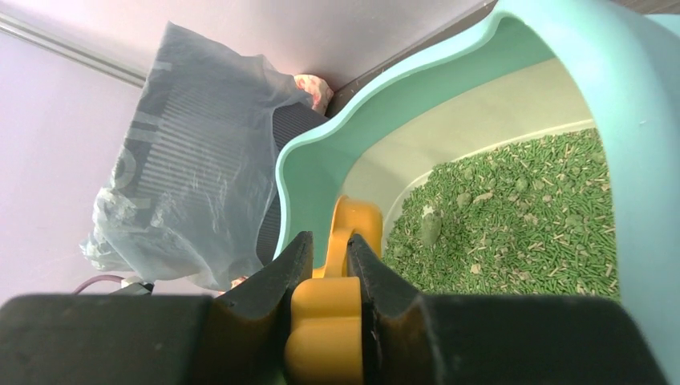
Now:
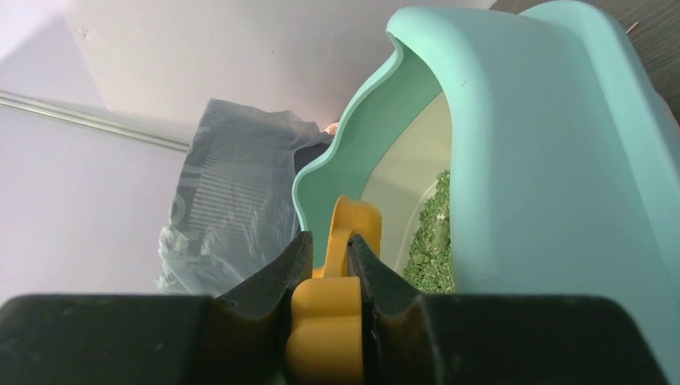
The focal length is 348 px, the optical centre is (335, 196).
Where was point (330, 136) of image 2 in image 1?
[309, 96]
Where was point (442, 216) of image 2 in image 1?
[430, 209]
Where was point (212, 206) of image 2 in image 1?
[171, 169]
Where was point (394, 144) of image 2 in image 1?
[401, 127]
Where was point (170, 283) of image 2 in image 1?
[103, 253]
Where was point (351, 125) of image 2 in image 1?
[369, 101]
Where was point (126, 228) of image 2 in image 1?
[26, 159]
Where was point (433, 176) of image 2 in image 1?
[429, 165]
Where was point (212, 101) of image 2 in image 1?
[172, 27]
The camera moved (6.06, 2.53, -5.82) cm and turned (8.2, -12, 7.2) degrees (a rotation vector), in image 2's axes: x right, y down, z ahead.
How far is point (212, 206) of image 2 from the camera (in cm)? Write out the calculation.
Match in image 1: (171, 169)
Lens distortion: small
Corrected for the turn = (171, 169) rotated by (-8.2, 12, -7.2) degrees = (254, 234)
Parallax in x = 254 - 212 = 42 px
Pixels from centre = 254 - 335 = -81 px
Depth = (focal length * move right - pixels from centre * move ahead) / parallax = (348 * 6.06 - (-81) * (-5.82)) / 42 = (2108.88 - 471.42) / 42 = 1637.46 / 42 = 39.0 cm
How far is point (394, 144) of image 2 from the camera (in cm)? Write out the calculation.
Match in image 1: (401, 127)
Lens distortion: small
Corrected for the turn = (401, 127) rotated by (-8.2, 12, -7.2) degrees = (472, 162)
Parallax in x = 472 - 394 = 78 px
Pixels from centre = 472 - 335 = 137 px
Depth = (focal length * move right - pixels from centre * move ahead) / parallax = (348 * 6.06 - 137 * (-5.82)) / 78 = (2108.88 - (-797.34)) / 78 = 2906.22 / 78 = 37.3 cm
